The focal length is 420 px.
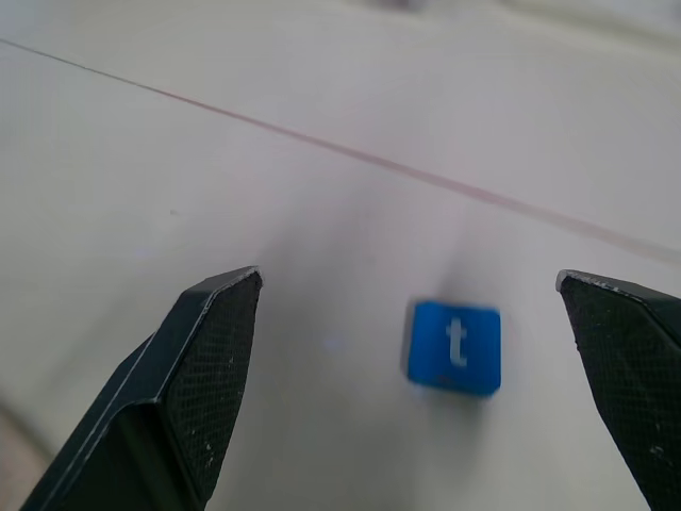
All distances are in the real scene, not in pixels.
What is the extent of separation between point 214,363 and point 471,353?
9.7 centimetres

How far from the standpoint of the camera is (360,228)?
183 mm

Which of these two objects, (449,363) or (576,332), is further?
(449,363)

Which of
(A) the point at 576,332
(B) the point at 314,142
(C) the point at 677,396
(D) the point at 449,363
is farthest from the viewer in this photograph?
(B) the point at 314,142

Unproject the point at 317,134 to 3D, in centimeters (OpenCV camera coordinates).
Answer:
(-0.9, -6.0, 20.7)

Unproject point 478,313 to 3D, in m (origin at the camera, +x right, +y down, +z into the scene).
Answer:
(0.051, 0.021, 0.149)

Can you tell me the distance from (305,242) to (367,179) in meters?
0.04

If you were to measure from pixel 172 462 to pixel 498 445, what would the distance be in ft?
0.34

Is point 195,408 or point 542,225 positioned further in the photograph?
point 542,225

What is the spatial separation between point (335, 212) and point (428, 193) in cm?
4.3

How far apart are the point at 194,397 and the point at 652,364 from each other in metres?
0.07

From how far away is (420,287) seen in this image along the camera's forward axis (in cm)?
16.5

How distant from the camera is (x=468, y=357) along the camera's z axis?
0.461ft

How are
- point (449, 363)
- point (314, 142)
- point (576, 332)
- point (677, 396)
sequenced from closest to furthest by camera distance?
point (677, 396), point (576, 332), point (449, 363), point (314, 142)

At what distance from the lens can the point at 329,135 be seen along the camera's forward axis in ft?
0.68

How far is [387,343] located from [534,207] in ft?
0.30

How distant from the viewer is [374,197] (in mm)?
192

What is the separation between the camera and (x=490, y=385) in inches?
5.30

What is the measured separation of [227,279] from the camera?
8.7 cm

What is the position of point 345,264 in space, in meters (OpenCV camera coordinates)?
(0.004, 0.004, 0.173)

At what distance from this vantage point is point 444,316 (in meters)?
0.15

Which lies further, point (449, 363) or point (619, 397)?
point (449, 363)

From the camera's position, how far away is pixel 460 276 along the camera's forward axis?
16.7cm
